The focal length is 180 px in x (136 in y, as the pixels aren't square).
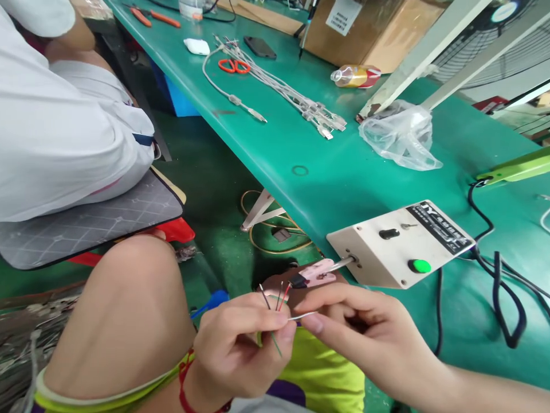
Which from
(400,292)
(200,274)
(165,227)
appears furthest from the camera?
(200,274)

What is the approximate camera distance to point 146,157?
43.8 cm

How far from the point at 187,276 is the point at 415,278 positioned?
38.47 inches

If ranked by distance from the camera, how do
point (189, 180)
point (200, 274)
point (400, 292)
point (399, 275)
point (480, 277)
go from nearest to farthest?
point (399, 275)
point (400, 292)
point (480, 277)
point (200, 274)
point (189, 180)

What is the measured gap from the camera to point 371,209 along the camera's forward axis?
318 millimetres

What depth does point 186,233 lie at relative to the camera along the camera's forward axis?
3.001ft

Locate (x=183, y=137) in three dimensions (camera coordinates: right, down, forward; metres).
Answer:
(-0.621, -0.617, 1.181)

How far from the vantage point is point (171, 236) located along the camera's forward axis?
0.832 metres

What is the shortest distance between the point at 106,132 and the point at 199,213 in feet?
2.604

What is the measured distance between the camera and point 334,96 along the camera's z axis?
607 millimetres

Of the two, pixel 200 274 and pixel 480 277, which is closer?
pixel 480 277

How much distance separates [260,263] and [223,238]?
0.282 m

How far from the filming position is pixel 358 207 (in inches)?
12.29

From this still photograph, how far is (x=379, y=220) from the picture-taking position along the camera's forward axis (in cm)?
22.0

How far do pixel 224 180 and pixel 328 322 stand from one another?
1.132 m

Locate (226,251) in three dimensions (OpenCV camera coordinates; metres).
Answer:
(-0.260, 0.318, 0.957)

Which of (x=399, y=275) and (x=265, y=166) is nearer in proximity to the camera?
(x=399, y=275)

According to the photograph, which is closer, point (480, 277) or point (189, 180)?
point (480, 277)

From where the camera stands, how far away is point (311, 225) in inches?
10.43

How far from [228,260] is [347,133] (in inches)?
35.03

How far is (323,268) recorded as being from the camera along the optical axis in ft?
0.642

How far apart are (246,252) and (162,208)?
606mm

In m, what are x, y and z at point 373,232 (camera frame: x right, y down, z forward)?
(0.110, 0.039, 0.205)
